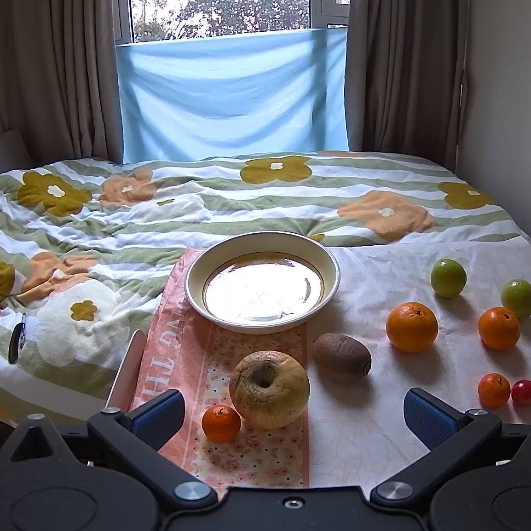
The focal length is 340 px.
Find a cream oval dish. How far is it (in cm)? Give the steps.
Position in the image: (261, 282)
Edge pixels: (185, 282), (338, 282)
Span in the image = 338 − 185 = 153 px
Actual span ≈ 19.8 cm
Distance = focal length × actual span / span in the image = 340 × 19.8 / 153 = 44.0 cm
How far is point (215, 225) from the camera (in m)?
0.969
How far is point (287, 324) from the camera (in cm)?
37.4
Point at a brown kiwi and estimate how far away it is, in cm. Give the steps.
Position in the image: (340, 356)
Edge pixels: (312, 344), (369, 370)
Span in the image = √((369 − 312)² + (370 − 344)²) = 63 px
Actual span ≈ 6.6 cm
Distance = focal length × actual span / span in the image = 340 × 6.6 / 63 = 35.6 cm
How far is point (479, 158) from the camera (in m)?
1.280
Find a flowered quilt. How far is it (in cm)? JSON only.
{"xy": [77, 246], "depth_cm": 91.7}
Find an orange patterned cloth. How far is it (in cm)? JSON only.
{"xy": [189, 354], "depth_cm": 38.8}
